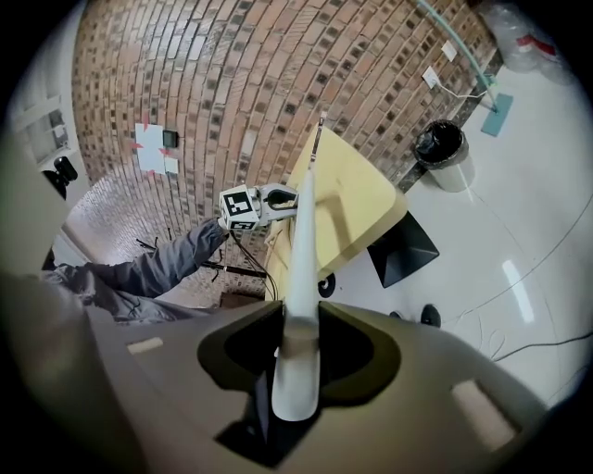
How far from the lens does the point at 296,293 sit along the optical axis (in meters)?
0.102

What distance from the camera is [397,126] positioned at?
530 millimetres

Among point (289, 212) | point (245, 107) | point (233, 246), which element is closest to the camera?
point (289, 212)

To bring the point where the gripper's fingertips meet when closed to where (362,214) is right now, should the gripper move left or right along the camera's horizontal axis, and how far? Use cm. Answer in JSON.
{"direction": "right", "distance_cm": 9.7}

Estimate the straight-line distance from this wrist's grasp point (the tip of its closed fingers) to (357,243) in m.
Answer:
0.135

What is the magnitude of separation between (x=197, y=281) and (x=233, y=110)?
87.47 inches

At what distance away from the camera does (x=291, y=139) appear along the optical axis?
0.587 metres

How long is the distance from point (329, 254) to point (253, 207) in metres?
0.206

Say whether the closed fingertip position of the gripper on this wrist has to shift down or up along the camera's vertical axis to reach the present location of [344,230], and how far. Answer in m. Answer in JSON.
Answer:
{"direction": "up", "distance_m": 0.058}

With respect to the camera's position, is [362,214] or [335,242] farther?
[335,242]

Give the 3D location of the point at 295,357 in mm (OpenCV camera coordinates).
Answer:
(-3, 85, 78)

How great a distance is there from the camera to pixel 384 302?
0.789 metres

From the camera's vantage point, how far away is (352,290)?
1.069 metres

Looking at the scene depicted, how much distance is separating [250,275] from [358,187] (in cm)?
111.8

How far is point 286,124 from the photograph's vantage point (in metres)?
0.534

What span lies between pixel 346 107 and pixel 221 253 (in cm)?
145.0

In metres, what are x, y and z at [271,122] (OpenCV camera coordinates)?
(-0.128, -0.494, 0.521)

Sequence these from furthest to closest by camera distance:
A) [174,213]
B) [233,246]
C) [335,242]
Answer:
[233,246] → [174,213] → [335,242]

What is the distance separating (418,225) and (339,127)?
699 millimetres

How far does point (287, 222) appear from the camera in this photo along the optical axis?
0.530m

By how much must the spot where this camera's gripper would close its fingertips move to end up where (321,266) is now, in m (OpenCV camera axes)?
(0.047, 0.008, 0.151)

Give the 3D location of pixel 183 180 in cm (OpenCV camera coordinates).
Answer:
(-69.1, -32.1, 66.5)

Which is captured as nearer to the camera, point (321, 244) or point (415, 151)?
point (321, 244)

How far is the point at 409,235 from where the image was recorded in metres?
0.696

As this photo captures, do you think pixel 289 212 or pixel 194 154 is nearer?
pixel 289 212

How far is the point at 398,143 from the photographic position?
0.600m

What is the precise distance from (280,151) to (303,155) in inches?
5.15
